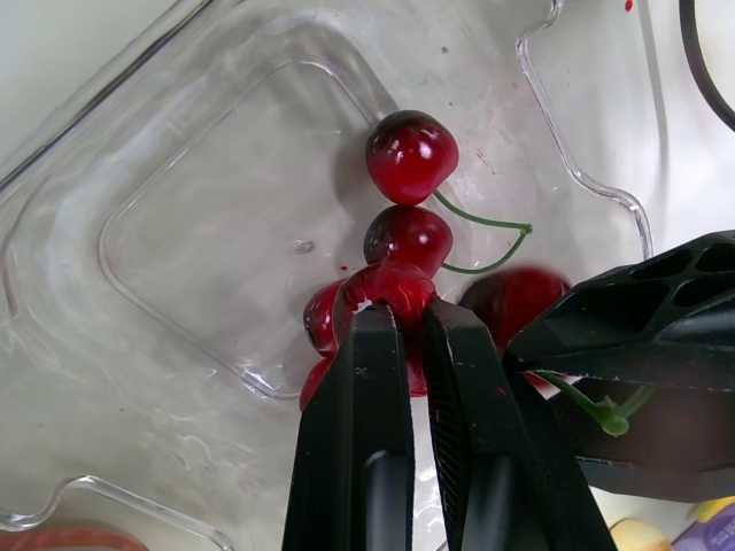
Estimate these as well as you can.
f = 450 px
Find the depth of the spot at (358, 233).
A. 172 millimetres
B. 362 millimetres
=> A.
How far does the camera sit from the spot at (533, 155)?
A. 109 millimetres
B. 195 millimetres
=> B.
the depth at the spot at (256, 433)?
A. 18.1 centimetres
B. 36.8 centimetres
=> A.
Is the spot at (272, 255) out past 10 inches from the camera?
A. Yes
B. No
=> B.
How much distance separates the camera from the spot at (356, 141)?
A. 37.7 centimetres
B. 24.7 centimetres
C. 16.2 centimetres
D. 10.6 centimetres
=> C.
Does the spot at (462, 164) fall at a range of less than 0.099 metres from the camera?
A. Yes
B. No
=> B.
